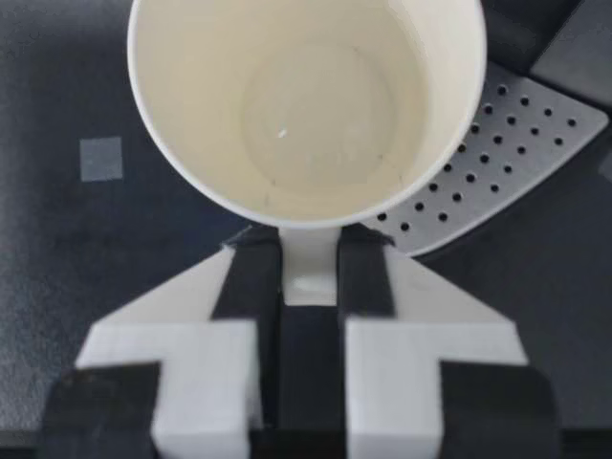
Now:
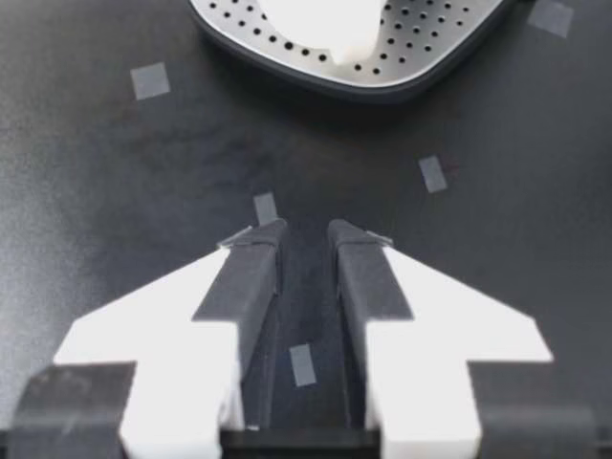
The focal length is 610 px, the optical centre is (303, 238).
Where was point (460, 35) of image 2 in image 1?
[493, 206]
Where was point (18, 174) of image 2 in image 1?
out of view
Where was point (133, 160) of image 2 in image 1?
[65, 260]
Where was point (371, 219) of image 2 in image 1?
[332, 397]
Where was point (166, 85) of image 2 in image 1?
[119, 169]
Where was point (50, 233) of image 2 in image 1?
out of view
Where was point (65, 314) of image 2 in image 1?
out of view
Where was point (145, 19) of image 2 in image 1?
[109, 73]
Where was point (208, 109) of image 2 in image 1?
[164, 211]
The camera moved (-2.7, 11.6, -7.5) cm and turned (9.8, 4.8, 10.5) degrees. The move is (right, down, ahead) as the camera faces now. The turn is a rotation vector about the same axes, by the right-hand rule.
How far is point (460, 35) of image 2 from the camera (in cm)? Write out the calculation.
Same point in image 1: (493, 206)
Lens distortion: small
Corrected for the turn = (493, 206) rotated by (-9.8, -4.8, -10.5) degrees = (439, 281)
Disparity in y = 281 − 35 = 246 px
Pixels from centre = 281 − 238 = 43 px
Depth = (focal length × move down − pixels from centre × move ahead) / disparity = (610 × 11.6 − 43 × (-7.5)) / 246 = (7076 − (-322.5)) / 246 = 7398.5 / 246 = 30.1 cm
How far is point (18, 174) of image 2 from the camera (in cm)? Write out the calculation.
Same point in image 1: out of view, so can't triangulate
Estimated depth ≈ 32.4 cm
